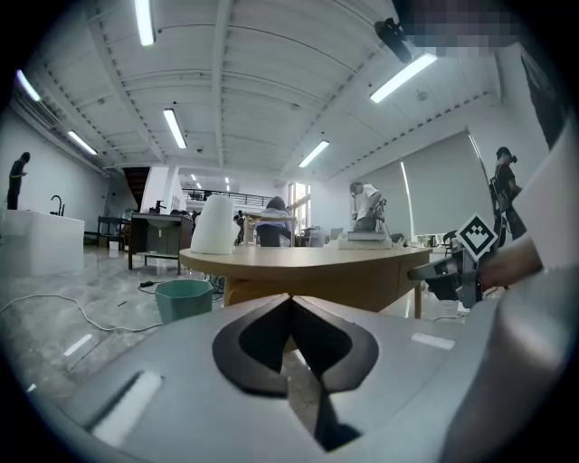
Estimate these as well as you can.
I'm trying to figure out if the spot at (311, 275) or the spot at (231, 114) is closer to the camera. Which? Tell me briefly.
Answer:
Should be the spot at (311, 275).
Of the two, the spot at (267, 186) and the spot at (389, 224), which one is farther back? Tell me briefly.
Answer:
Farther: the spot at (267, 186)
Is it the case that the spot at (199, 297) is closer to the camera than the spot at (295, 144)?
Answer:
Yes
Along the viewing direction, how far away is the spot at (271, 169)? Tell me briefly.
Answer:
438cm or so.
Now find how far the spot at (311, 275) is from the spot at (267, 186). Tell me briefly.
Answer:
approx 728cm
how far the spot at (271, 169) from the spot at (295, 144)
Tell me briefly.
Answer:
Roughly 144cm in a straight line.
